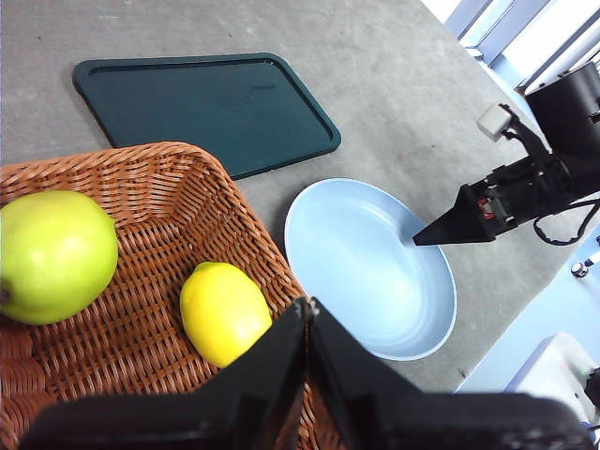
Tell me the gap between the fingertips and the lemon near column 226, row 312. (Unit: cm) 15.4
how far in front of the tool tip is the basket near column 170, row 179, along the approach
(Unit: cm) 21.8
Please report the left/right offset of the basket near column 170, row 179 from the gripper. (Unit: cm) left: 11.0
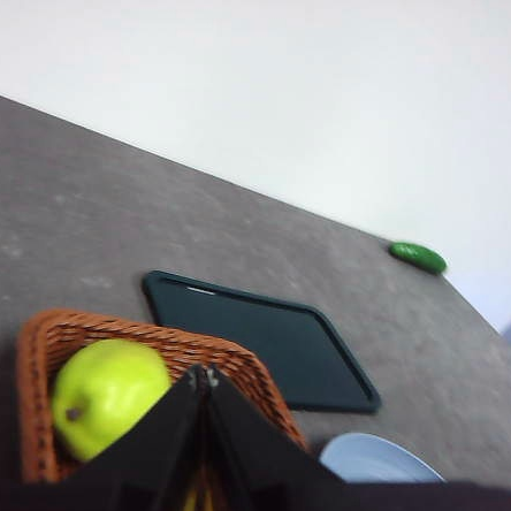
Tell me the gap between the fingertips and the basket near column 44, row 345. (Unit: cm) 20.1
